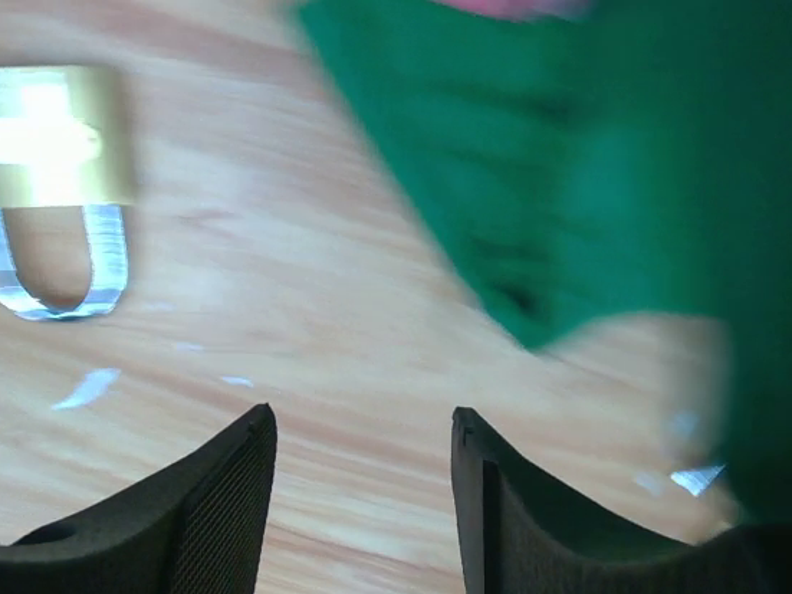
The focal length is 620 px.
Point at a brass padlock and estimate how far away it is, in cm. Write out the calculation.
Pixel: (29, 121)
Edges: (20, 67), (59, 318)
Span in pixels = √((59 − 20)² + (318 − 67)²) = 254 px
Actual span ≈ 9.7 cm
Distance = focal length × actual span / span in pixels = 620 × 9.7 / 254 = 23.7 cm
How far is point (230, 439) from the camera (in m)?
0.118
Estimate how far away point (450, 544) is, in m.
0.294
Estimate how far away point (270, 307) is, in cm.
25.9
